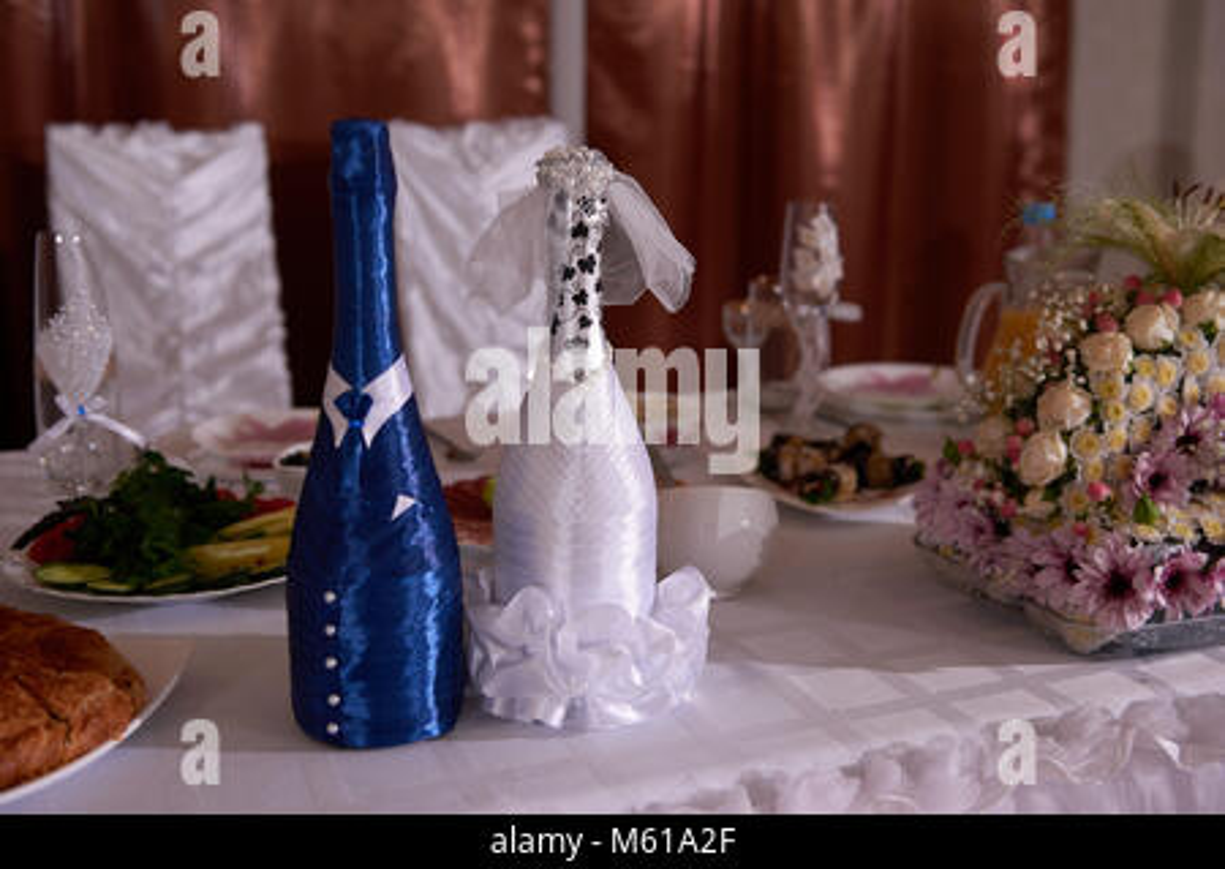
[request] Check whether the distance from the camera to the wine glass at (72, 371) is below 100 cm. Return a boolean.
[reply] False
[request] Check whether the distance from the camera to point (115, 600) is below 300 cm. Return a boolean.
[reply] True
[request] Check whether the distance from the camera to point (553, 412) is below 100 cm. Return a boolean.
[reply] False
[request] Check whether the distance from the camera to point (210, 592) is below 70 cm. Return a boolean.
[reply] False
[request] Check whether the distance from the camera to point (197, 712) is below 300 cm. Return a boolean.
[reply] True
